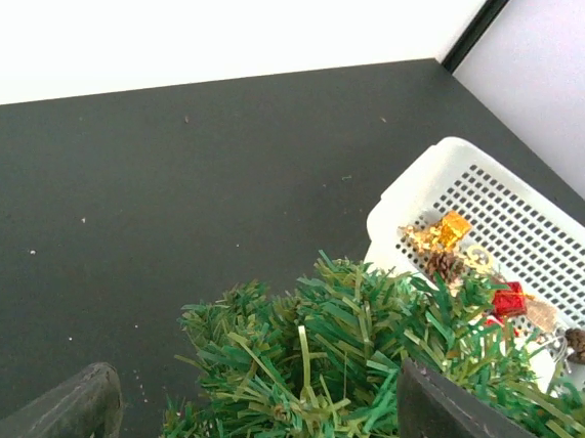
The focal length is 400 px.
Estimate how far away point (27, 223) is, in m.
0.396
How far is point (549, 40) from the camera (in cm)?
76.8
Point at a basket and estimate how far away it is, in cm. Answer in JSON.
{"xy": [536, 243], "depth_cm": 51.7}
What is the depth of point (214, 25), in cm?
52.9
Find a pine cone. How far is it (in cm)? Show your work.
Position in the image: (443, 263)
Edge pixels: (426, 267), (463, 269)
Size in pixels = √((463 − 426)² + (269 − 267)²) = 37 px
True size ≈ 4.2 cm
Distance from the camera = focal length × true size / size in pixels = 400 × 4.2 / 37 = 45.4 cm
